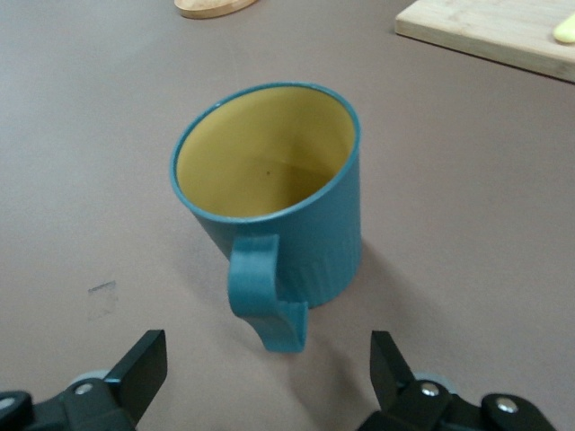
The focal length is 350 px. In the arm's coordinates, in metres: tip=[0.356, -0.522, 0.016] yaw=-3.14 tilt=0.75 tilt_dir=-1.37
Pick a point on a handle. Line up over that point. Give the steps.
Handle: pixel (278, 321)
Spot straight below the gripper: (268, 350)
Error right in the image ≈ 0.013 m
Error up in the image ≈ 0.000 m
Image right, in the arm's axes = (cos(yaw), sin(yaw)) = (cos(-3.14), sin(-3.14)) = (-1.000, -0.002)
Image up, in the arm's axes = (-sin(yaw), cos(yaw)) = (0.002, -1.000)
Move = error right × image right + error up × image up = 0.013 × (-1.000, -0.002) + 0.000 × (0.002, -1.000) = (-0.013, 0.000) m
New position = tip + move = (0.356, -0.522) + (-0.013, 0.000) = (0.343, -0.522) m
Distance to move = √((-0.013)² + 0.000²) = 0.013 m
Lined up already (within 0.02 m)? 0.013 < 0.02, so yes
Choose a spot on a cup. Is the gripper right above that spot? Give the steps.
Cup: pixel (264, 170)
Spot straight below the gripper: (268, 350)
Error right in the image ≈ 0.002 m
Error up in the image ≈ 0.090 m
Image right, in the arm's axes = (cos(yaw), sin(yaw)) = (cos(-3.14), sin(-3.14)) = (-1.000, -0.002)
Image up, in the arm's axes = (-sin(yaw), cos(yaw)) = (0.002, -1.000)
Move = error right × image right + error up × image up = 0.002 × (-1.000, -0.002) + 0.090 × (0.002, -1.000) = (-0.002, -0.090) m
New position = tip + move = (0.356, -0.522) + (-0.002, -0.090) = (0.354, -0.612) m
Distance to move = √((-0.002)² + (-0.090)²) = 0.090 m
Lined up (within 0.02 m)? 0.090 ≥ 0.02, so no
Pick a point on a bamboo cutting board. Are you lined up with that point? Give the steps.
Bamboo cutting board: pixel (509, 31)
Spot straight below the gripper: (268, 350)
Error right in the image ≈ 0.198 m
Error up in the image ≈ 0.249 m
Image right, in the arm's axes = (cos(yaw), sin(yaw)) = (cos(-3.14), sin(-3.14)) = (-1.000, -0.002)
Image up, in the arm's axes = (-sin(yaw), cos(yaw)) = (0.002, -1.000)
Move = error right × image right + error up × image up = 0.198 × (-1.000, -0.002) + 0.249 × (0.002, -1.000) = (-0.198, -0.249) m
New position = tip + move = (0.356, -0.522) + (-0.198, -0.249) = (0.158, -0.771) m
Distance to move = √((-0.198)² + (-0.249)²) = 0.318 m
Lined up (within 0.02 m)? 0.318 ≥ 0.02, so no
